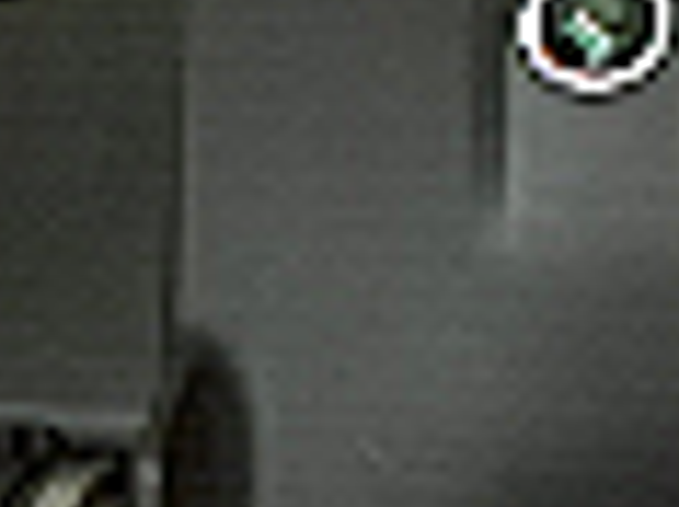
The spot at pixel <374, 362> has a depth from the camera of 44.0 centimeters.
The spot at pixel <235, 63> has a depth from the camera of 46.6 centimeters.
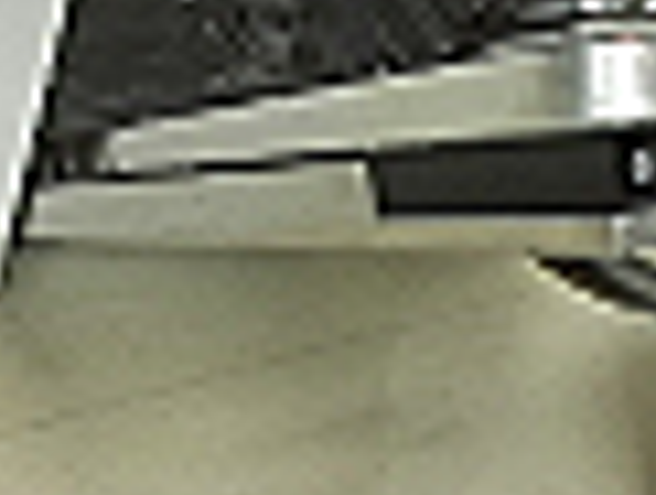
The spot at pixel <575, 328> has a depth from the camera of 140.2 centimeters.
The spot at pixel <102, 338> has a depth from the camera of 108.7 centimeters.
